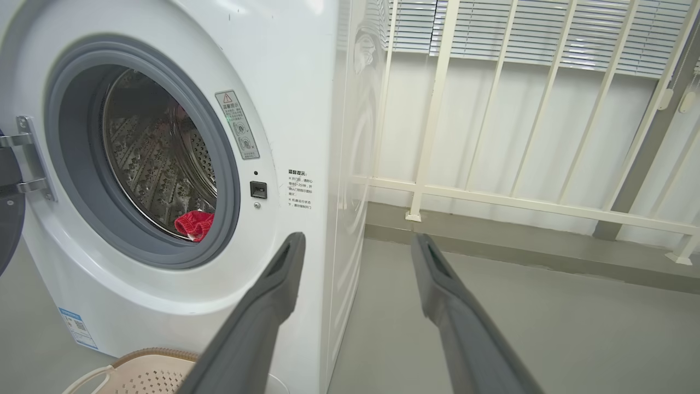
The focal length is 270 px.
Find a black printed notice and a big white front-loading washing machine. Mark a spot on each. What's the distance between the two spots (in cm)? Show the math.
Black printed notice: pixel (299, 184), depth ≈ 31.1 cm
Big white front-loading washing machine: pixel (188, 104), depth ≈ 32.0 cm
Offset across the image ≈ 16.6 cm
Depth offset = 32.0 - 31.1 = 0.9 cm
Straight-line distance = sqrt(offset across the image^2 + depth offset^2) = sqrt(16.6^2 + 0.9^2) = 16.6 cm
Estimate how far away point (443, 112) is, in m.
1.120
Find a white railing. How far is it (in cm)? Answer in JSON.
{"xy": [419, 187], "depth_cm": 112.4}
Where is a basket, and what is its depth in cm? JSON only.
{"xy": [149, 372], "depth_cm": 46.2}
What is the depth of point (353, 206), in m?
0.496
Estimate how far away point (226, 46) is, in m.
0.275
